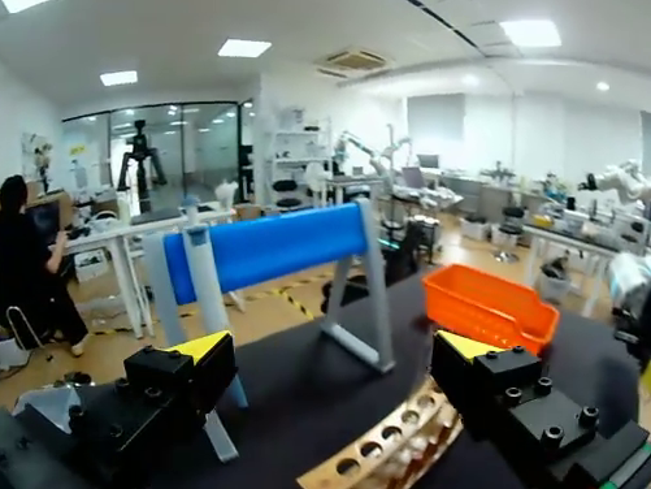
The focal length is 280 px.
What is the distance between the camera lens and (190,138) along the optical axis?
4.95m

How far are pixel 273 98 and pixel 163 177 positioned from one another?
2.71 metres

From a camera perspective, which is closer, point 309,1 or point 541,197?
point 309,1

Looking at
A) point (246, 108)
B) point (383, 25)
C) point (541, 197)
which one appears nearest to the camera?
point (383, 25)

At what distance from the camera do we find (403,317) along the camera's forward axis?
1.879 feet

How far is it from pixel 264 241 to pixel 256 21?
10.252 ft

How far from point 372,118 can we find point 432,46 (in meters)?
2.98

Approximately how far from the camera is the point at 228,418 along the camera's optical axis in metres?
0.32

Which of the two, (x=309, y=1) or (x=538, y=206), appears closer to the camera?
(x=309, y=1)

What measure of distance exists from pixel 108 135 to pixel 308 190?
13.975 ft

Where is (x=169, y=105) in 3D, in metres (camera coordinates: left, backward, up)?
(3.218, -4.472, 2.793)

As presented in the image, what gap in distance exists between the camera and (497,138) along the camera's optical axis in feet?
13.96

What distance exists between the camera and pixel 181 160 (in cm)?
497.7

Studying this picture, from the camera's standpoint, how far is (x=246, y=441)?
28.8 centimetres

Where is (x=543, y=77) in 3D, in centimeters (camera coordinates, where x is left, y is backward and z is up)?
(-318.0, -249.8, 240.9)

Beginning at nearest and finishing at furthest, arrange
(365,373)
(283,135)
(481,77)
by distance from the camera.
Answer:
(365,373) → (481,77) → (283,135)

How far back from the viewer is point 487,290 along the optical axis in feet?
1.81

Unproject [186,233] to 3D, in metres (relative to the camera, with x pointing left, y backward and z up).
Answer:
(0.124, -0.225, 0.009)

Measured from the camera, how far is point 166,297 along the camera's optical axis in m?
0.23

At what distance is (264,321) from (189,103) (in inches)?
200.30

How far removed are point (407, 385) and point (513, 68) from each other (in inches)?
166.81

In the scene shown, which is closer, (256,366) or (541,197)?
(256,366)

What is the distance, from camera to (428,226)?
8.912 ft
